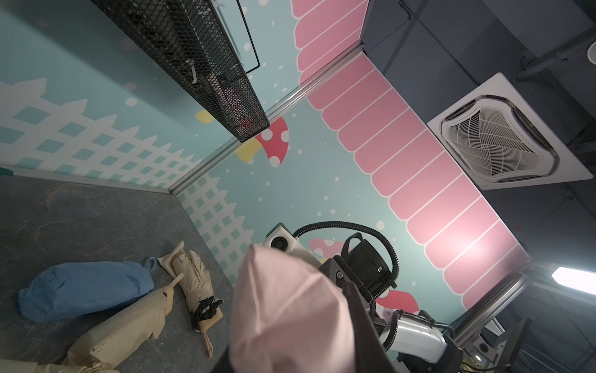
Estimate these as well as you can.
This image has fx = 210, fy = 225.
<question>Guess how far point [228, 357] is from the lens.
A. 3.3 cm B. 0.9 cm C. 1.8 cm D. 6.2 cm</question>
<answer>D.</answer>
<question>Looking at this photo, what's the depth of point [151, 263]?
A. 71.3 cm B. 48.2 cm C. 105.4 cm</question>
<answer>B.</answer>
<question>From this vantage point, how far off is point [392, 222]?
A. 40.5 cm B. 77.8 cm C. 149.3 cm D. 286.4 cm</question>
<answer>B.</answer>
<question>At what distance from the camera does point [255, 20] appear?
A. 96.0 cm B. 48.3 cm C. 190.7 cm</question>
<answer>B.</answer>
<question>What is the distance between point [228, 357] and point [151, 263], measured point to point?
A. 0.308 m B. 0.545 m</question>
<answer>B.</answer>
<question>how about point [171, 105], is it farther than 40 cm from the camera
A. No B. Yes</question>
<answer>B.</answer>
